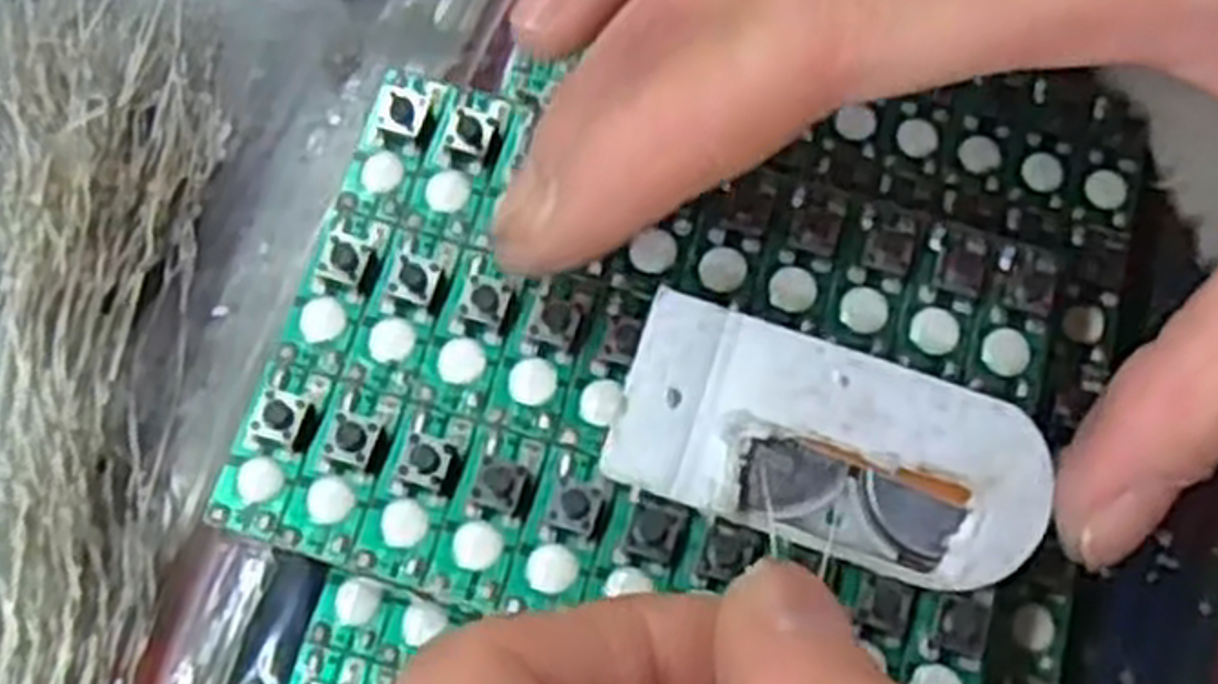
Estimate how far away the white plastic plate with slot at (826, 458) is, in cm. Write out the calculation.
Edges: (623, 383), (1051, 527)
Physical size ≈ 5.3 cm
Size in pixels = √((1051 - 623)² + (527 - 383)²) = 452 px
Focal length ≈ 1350 px
Depth = focal length × physical size / size in pixels = 1350 × 5.3 / 452 = 15.8 cm
